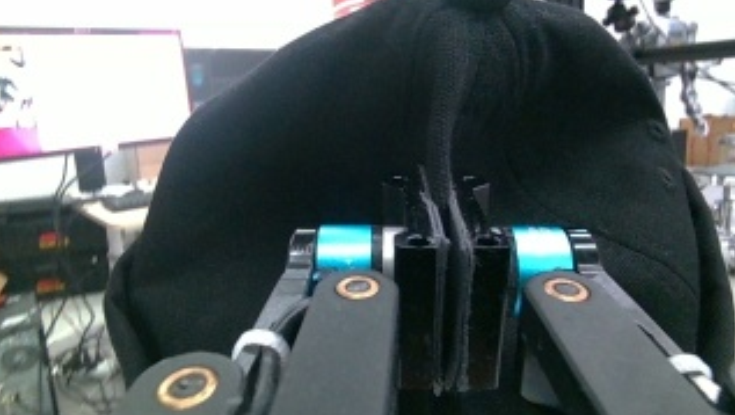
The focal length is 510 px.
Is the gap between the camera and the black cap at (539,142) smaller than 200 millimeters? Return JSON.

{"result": true}

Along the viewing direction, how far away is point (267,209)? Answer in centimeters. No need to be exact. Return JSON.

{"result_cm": 13}

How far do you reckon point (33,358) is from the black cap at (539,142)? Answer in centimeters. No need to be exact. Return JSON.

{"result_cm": 166}

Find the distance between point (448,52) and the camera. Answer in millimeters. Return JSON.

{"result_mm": 111}

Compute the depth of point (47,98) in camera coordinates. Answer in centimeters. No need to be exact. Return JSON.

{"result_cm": 143}

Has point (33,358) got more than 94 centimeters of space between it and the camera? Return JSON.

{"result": true}

